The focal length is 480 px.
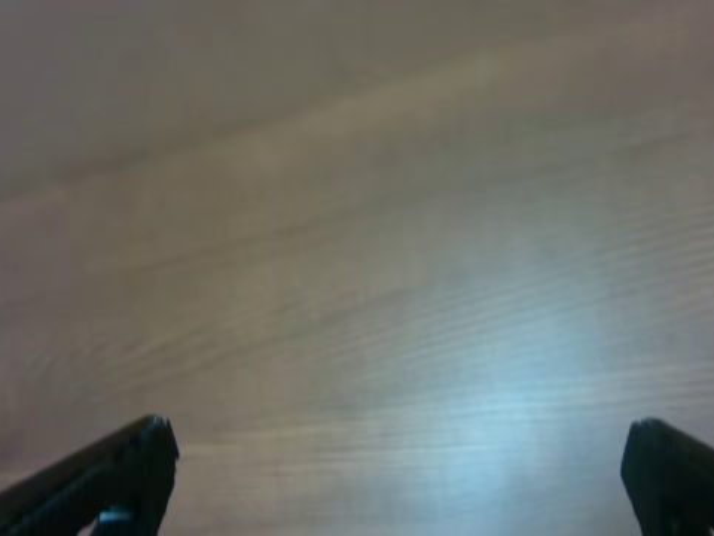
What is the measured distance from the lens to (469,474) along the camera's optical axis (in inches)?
15.03

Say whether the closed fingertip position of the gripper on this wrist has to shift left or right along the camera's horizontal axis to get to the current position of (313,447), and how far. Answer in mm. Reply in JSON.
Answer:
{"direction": "left", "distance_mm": 46}

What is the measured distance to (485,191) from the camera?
0.468 meters

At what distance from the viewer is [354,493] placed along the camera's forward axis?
1.342 ft

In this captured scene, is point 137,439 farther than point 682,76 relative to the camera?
No

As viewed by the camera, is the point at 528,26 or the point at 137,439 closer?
the point at 137,439

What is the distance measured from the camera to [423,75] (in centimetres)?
54.9

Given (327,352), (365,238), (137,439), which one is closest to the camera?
(137,439)

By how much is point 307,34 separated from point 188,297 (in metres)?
0.310

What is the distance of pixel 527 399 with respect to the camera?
1.264 ft

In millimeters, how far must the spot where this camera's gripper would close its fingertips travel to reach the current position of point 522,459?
324

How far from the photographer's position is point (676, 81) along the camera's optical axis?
1.434ft

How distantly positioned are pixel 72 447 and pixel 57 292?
7.84 inches

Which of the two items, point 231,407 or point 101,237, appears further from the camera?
point 101,237

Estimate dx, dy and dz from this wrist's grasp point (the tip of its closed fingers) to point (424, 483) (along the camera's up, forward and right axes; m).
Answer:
(-0.142, 0.297, 0.048)

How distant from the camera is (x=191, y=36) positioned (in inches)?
19.94

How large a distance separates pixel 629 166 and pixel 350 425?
1.143ft

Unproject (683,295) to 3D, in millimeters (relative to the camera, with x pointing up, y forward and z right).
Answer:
(-22, 369, 266)

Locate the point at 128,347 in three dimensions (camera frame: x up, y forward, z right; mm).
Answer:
(-88, 556, -251)

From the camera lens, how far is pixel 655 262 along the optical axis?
1.266 feet

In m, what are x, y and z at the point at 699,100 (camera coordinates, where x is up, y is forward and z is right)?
(0.157, 0.422, 0.322)

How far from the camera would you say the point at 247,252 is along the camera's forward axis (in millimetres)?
545

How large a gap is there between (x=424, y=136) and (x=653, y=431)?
0.470 meters

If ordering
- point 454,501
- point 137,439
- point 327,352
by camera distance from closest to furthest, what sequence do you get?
point 137,439
point 454,501
point 327,352

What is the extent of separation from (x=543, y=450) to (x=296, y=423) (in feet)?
0.716

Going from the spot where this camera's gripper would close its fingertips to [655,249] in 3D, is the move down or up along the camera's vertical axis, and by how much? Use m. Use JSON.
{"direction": "up", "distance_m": 0.050}

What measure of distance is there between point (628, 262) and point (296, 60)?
40.1 cm
